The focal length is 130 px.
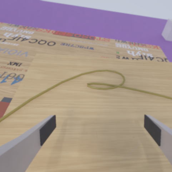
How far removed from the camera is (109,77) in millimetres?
278

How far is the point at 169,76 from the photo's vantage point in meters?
0.296

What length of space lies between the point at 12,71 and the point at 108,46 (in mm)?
255

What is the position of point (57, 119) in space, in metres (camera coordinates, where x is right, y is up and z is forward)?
(-0.040, -0.048, 0.196)

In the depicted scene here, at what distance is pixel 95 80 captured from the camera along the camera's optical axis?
0.269 metres

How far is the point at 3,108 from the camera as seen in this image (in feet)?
0.678

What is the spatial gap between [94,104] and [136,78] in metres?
0.123

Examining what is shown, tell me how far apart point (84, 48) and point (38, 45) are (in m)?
0.119

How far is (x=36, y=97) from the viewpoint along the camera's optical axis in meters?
0.223

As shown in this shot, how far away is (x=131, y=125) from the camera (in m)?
0.193

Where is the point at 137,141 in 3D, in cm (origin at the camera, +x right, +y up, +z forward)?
(7.0, -7.5, 17.6)

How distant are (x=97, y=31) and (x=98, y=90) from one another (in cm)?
257.8

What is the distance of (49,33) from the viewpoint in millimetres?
430

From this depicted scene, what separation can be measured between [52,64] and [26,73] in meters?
0.056

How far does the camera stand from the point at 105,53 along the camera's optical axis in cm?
36.0

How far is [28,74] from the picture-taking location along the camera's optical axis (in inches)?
10.55

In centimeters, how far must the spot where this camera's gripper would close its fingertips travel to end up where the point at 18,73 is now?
20.0

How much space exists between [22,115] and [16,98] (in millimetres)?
39

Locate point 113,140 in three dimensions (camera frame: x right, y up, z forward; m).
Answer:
(0.037, -0.072, 0.176)
